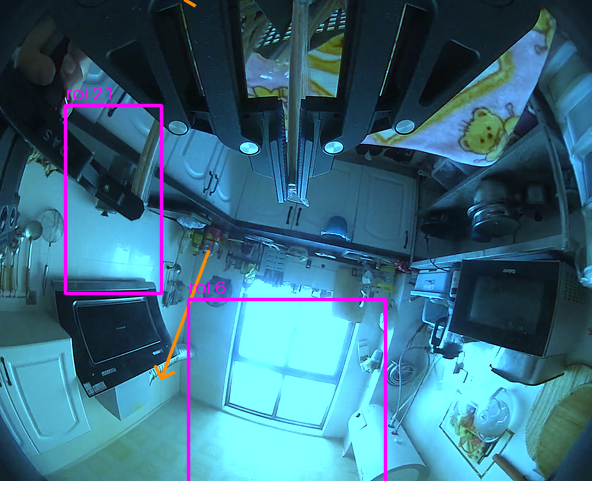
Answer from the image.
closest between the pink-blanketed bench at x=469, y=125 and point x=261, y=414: The pink-blanketed bench at x=469, y=125
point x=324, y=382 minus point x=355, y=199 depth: 0.5 meters
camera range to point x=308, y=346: 2.1 meters
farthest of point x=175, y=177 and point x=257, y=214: Point x=257, y=214
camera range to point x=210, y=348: 2.0 meters
